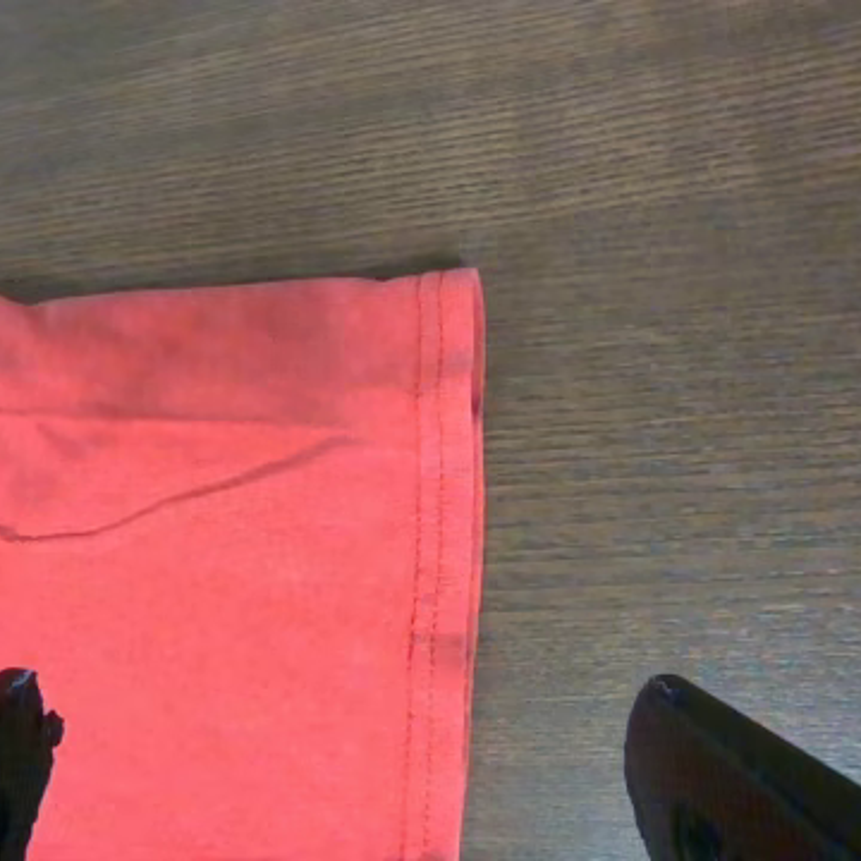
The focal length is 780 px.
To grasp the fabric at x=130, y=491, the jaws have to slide left.
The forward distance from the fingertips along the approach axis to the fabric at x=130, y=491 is 12.2 cm.
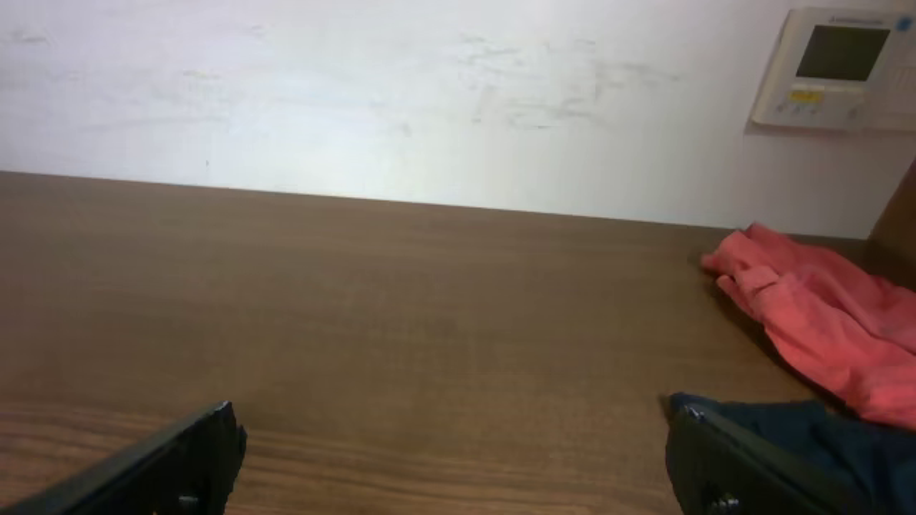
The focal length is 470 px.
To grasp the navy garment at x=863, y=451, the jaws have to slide right.
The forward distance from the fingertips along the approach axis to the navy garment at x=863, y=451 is 14.1 cm.
